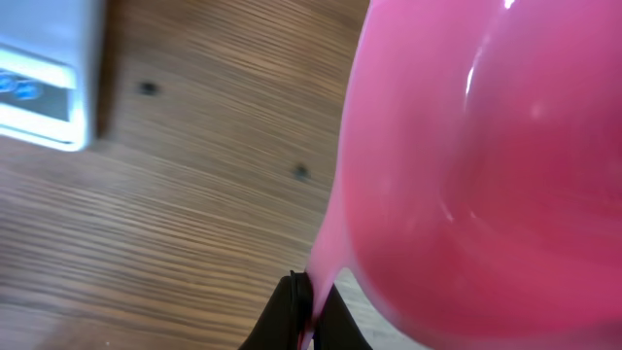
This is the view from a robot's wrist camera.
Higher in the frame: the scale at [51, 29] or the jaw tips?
The scale at [51, 29] is higher in the frame.
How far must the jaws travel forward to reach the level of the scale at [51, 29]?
About 0.129 m.
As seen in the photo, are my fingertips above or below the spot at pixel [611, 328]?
In the photo, the fingertips are above the spot at pixel [611, 328].
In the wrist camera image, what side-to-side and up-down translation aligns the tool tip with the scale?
0.151 m to the left and 0.072 m up should do it.
